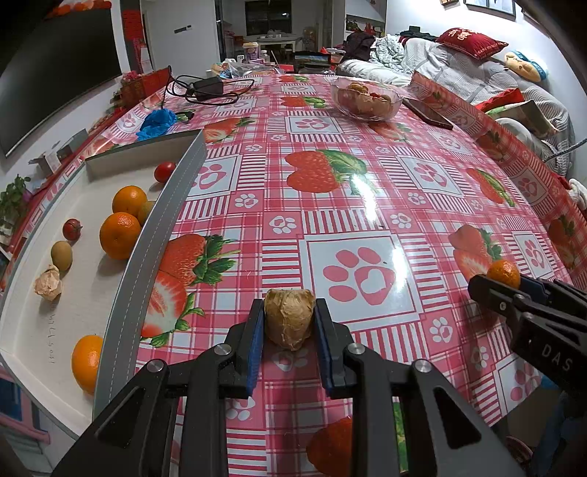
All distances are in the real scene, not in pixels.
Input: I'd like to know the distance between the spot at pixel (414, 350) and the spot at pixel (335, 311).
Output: Approximately 5.5cm.
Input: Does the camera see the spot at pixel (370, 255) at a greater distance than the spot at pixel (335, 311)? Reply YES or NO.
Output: YES.
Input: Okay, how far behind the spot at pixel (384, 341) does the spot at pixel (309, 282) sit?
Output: Approximately 2.5cm.
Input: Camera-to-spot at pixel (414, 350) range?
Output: Approximately 10.9cm.
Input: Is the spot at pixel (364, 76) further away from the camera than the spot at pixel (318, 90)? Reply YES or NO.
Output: YES.
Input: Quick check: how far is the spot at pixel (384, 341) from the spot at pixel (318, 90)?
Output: Approximately 51.1cm.
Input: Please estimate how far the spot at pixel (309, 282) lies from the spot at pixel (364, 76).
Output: Approximately 218.5cm.
